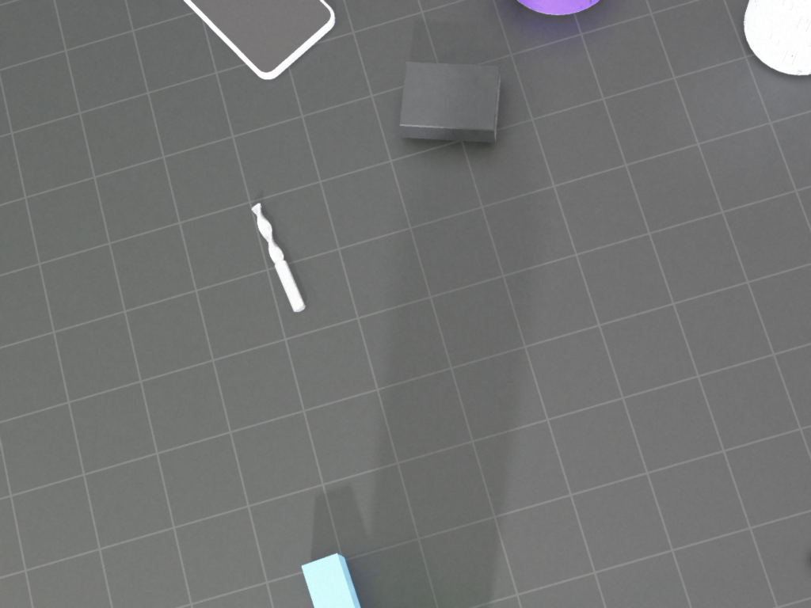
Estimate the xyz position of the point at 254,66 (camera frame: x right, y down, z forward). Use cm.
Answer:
(-10.6, -16.7, 96.6)

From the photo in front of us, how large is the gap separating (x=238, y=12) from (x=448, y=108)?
17.3cm

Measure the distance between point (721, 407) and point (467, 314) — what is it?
0.17 metres

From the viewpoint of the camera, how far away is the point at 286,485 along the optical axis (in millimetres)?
897

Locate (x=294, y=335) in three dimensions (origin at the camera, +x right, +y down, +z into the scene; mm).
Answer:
(-75, 21, 922)

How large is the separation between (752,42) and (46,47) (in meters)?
0.50

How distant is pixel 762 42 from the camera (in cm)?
91.6

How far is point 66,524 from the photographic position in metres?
0.90

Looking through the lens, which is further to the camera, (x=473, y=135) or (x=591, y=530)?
(x=473, y=135)

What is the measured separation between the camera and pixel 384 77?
3.160 ft

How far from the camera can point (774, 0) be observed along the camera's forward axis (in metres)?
0.86

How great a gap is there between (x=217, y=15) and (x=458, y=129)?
19.8 cm

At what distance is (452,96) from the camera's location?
3.051 ft

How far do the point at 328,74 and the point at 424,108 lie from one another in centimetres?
8.3

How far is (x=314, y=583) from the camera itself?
2.779ft

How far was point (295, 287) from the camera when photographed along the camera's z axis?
3.029ft

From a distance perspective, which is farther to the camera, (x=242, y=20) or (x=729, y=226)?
(x=242, y=20)

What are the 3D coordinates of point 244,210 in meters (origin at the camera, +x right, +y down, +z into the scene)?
(-0.111, -0.064, 0.948)

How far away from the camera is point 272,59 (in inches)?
38.01

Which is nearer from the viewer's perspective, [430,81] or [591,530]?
[591,530]

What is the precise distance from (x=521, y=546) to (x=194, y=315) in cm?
26.8
